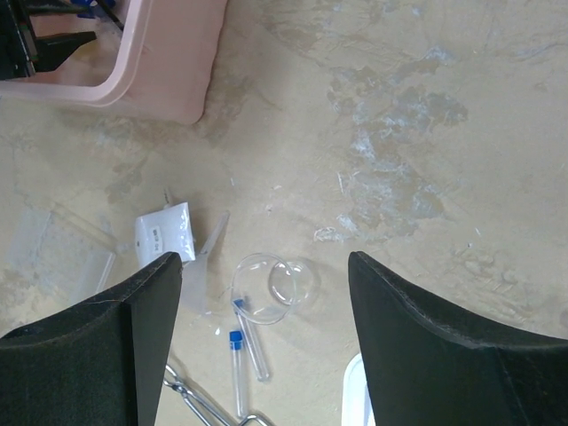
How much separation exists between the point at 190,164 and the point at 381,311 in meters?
0.355

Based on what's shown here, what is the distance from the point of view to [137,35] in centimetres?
28.5

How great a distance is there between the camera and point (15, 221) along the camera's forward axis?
0.519 m

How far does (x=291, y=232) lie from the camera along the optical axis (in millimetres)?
378

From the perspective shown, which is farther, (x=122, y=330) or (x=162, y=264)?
(x=162, y=264)

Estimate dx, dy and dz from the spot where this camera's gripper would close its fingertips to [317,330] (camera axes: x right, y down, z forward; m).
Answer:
(0.039, 0.092, 0.210)

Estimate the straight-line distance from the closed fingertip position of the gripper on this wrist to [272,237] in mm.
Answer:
235

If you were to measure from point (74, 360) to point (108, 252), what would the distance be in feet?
1.401

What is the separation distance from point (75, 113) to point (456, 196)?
1.534 feet

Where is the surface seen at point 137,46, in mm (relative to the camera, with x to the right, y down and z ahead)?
(-111, -125, 286)

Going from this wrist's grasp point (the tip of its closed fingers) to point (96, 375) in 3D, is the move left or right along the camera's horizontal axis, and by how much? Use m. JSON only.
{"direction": "left", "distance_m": 0.029}

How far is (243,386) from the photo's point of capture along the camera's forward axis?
37.8cm

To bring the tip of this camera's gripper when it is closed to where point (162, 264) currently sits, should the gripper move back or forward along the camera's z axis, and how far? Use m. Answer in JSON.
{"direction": "back", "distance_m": 0.026}

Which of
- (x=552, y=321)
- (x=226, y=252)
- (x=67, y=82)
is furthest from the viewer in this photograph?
(x=67, y=82)

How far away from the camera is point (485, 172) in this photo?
1.068 ft

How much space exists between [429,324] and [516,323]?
0.923 ft

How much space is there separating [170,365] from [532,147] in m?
0.400

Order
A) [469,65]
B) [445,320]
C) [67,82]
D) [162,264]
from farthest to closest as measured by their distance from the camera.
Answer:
[67,82]
[469,65]
[162,264]
[445,320]

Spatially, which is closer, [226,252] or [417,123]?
[417,123]

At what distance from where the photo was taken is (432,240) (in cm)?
33.4

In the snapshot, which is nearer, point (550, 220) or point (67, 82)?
point (550, 220)

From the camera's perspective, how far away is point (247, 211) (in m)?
0.397

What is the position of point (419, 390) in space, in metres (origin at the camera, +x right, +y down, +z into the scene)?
(0.028, 0.037, 0.081)

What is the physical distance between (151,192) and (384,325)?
38.7 centimetres

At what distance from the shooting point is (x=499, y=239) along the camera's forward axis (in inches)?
12.46

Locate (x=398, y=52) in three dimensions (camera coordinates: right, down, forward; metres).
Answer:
(0.105, -0.147, 0.360)

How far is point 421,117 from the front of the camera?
0.347 meters
